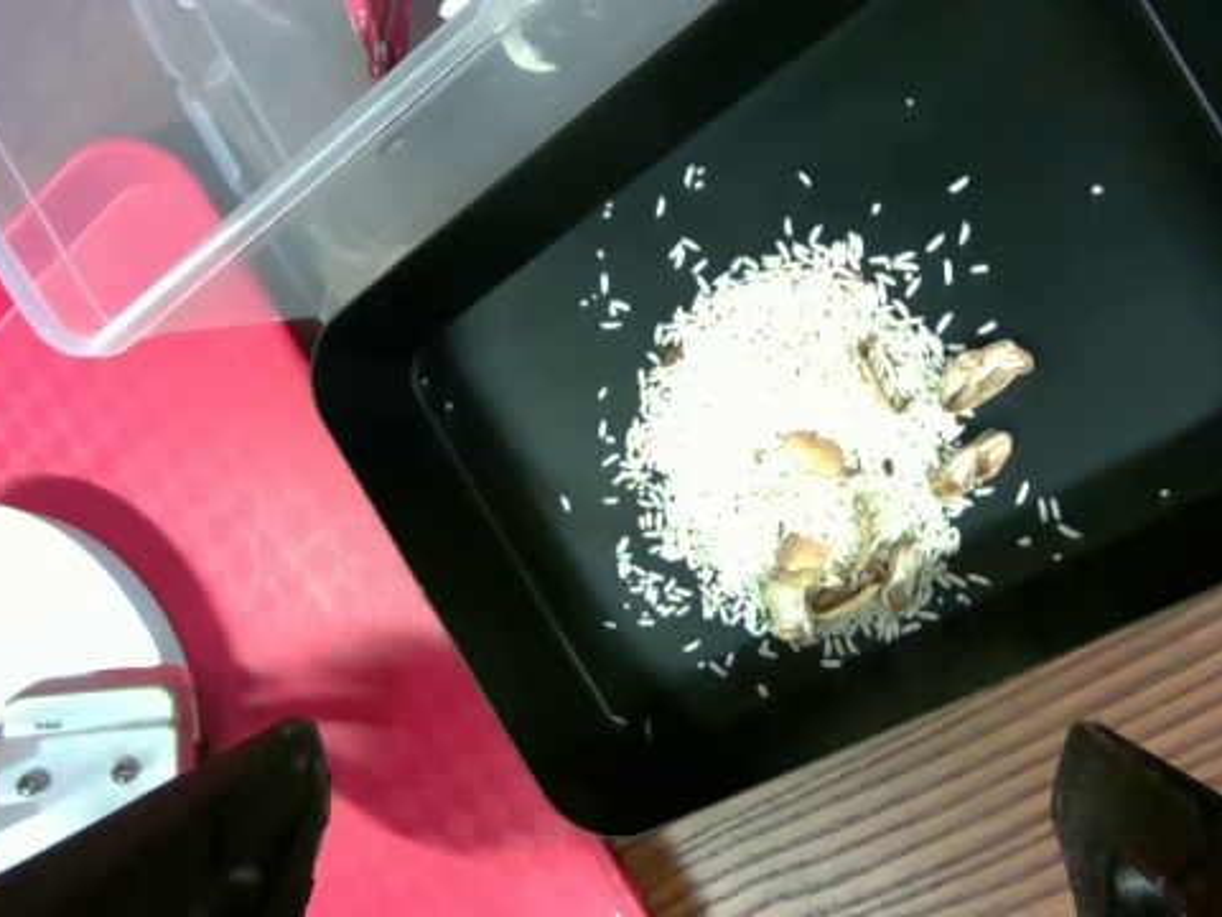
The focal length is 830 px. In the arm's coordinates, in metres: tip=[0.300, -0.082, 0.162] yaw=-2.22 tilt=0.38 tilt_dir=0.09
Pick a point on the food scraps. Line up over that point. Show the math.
Food scraps: pixel (813, 459)
Spot straight below the gripper: (831, 497)
Offset right in the image ≈ -0.006 m
Offset up in the image ≈ 0.011 m
Image right, in the arm's axes = (cos(yaw), sin(yaw)) = (cos(-2.22), sin(-2.22)) = (-0.605, -0.797)
Image up, in the arm's axes = (-sin(yaw), cos(yaw)) = (0.797, -0.605)
Move = offset right · image right + offset up · image up = -0.006 · (-0.605, -0.797) + 0.011 · (0.797, -0.605) = (0.012, -0.002) m
New position = tip + move = (0.300, -0.082) + (0.012, -0.002) = (0.312, -0.084) m
Distance to move = √(0.012² + (-0.002)²) = 0.012 m
Lined up before the move (within 0.02 m)? 0.012 < 0.02, so yes
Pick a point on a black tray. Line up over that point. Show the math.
Black tray: pixel (1207, 230)
Spot straight below the gripper: (831, 497)
Offset right in the image ≈ 0.096 m
Offset up in the image ≈ 0.077 m
Image right, in the arm's axes = (cos(yaw), sin(yaw)) = (cos(-2.22), sin(-2.22)) = (-0.605, -0.797)
Image up, in the arm's axes = (-sin(yaw), cos(yaw)) = (0.797, -0.605)
Move = offset right · image right + offset up · image up = 0.096 · (-0.605, -0.797) + 0.077 · (0.797, -0.605) = (0.003, -0.123) m
New position = tip + move = (0.300, -0.082) + (0.003, -0.123) = (0.303, -0.205) m
Distance to move = √(0.003² + (-0.123)²) = 0.123 m
Lined up before the move (within 0.02 m)? 0.123 ≥ 0.02, so no
